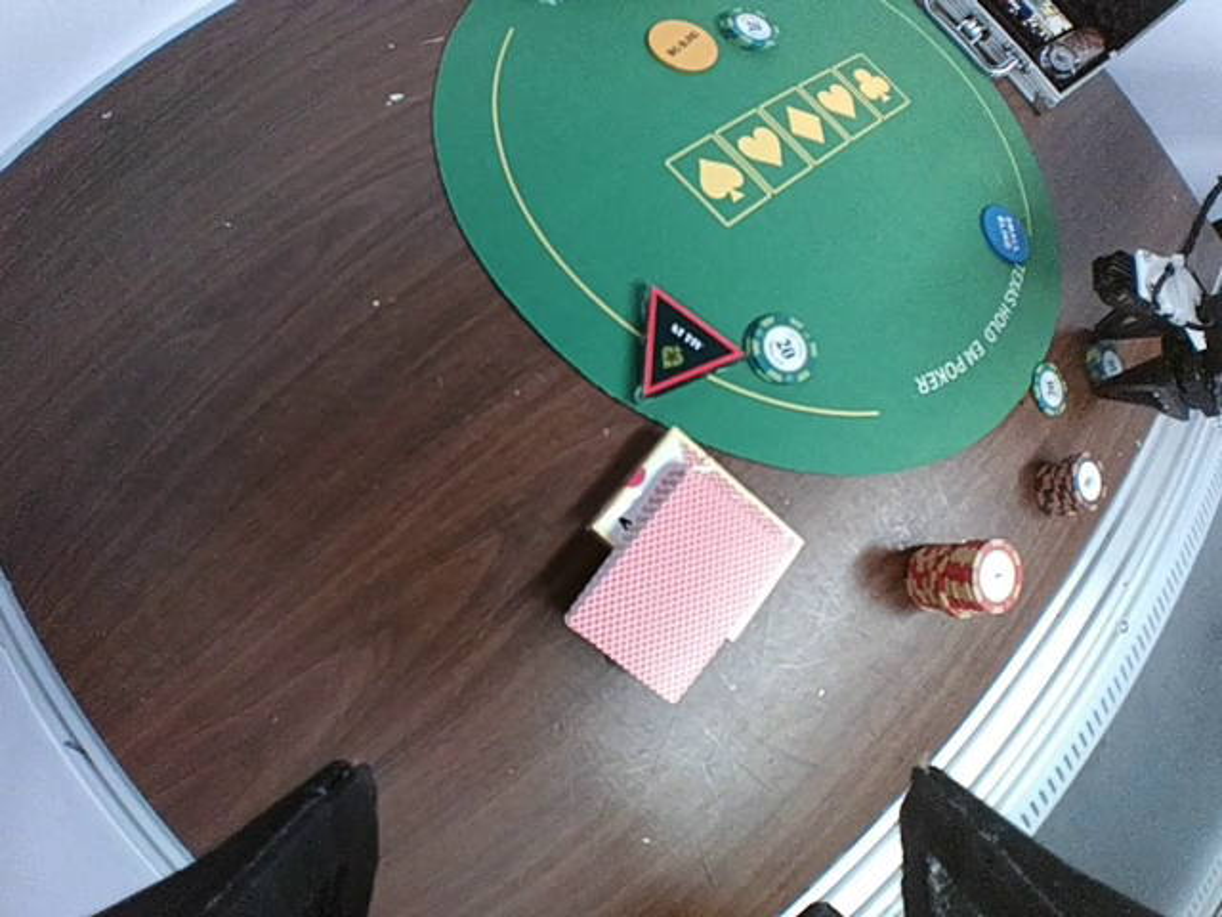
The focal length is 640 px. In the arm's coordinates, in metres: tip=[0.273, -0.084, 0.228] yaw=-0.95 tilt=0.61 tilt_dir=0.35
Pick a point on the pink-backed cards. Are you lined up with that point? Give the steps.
Pink-backed cards: at (682, 574)
Spot straight below the gripper: (550, 656)
Error right in the picture: about 0.058 m
Error up in the picture: about 0.041 m
Picture right, in the arm's axes = (cos(yaw), sin(yaw)) = (cos(-0.95), sin(-0.95)) = (0.582, -0.813)
Picture up, in the arm's axes = (-sin(yaw), cos(yaw)) = (0.813, 0.582)
Move = error right * picture right + error up * picture up = 0.058 * (0.582, -0.813) + 0.041 * (0.813, 0.582) = (0.067, -0.023) m
Goal = tip + move = (0.273, -0.084) + (0.067, -0.023) = (0.340, -0.107) m
Distance to move = sqrt(0.067^2 + (-0.023)^2) = 0.071 m
Lined up (within 0.02 m)? 0.071 >= 0.02, so no
